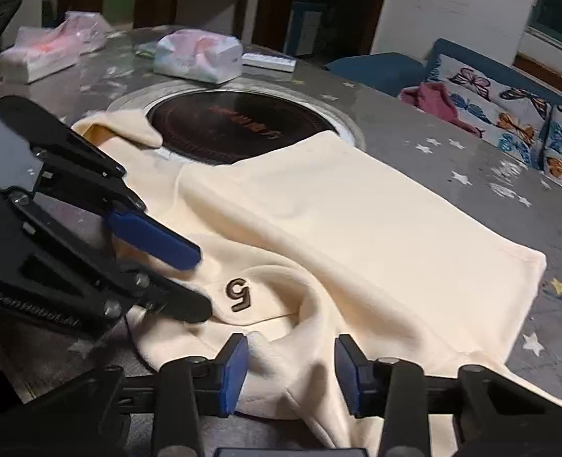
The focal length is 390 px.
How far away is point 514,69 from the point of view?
1675 mm

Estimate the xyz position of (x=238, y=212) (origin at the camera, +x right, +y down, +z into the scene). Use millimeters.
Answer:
(-29, -11, 268)

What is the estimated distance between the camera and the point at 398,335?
0.590 ft

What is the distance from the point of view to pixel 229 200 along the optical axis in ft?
0.927

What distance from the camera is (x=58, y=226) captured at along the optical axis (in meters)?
0.137

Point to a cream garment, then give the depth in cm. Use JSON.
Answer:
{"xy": [367, 222], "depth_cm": 31.8}

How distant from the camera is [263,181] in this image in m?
0.342

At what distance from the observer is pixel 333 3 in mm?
3297

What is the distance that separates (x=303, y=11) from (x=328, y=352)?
340.3 cm

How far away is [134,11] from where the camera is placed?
2.844m

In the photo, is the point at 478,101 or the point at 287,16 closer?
the point at 478,101

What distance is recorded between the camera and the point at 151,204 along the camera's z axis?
0.907 feet

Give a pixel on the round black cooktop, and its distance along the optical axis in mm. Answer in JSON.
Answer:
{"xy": [239, 122], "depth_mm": 460}

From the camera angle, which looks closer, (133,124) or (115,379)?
(115,379)

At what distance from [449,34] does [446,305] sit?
2008 mm

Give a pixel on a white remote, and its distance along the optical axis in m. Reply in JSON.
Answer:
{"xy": [267, 61], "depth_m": 0.657}

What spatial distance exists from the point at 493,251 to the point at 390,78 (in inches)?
49.58

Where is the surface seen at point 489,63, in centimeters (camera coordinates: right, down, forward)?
(101.5, -82.8, 158.6)

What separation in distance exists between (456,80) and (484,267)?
1.644 metres

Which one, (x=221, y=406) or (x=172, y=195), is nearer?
(x=221, y=406)
